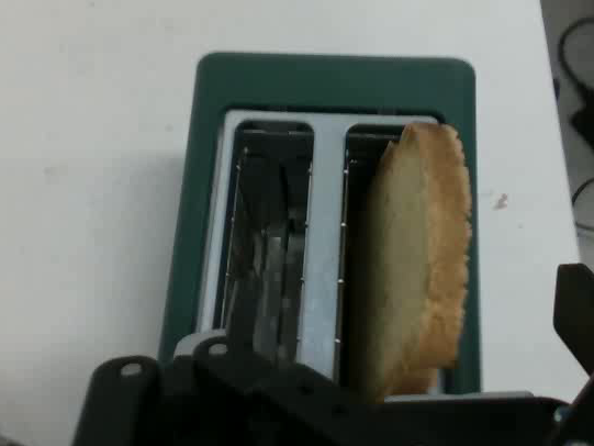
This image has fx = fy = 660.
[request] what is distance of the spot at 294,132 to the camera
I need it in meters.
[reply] 0.297 metres, roughly.
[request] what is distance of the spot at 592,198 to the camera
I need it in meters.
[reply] 1.028 metres, roughly.
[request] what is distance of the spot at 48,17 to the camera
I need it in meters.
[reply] 0.513 metres, roughly.
